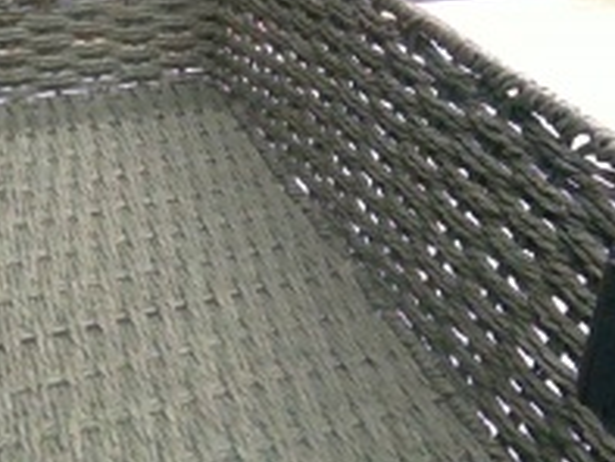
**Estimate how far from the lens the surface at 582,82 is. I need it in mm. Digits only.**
473

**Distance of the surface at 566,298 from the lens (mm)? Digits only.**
210

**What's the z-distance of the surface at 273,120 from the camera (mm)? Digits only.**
363

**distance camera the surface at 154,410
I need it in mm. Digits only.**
235

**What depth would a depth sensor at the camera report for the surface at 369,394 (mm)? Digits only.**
256

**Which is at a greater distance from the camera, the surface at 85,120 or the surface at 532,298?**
surface at 85,120

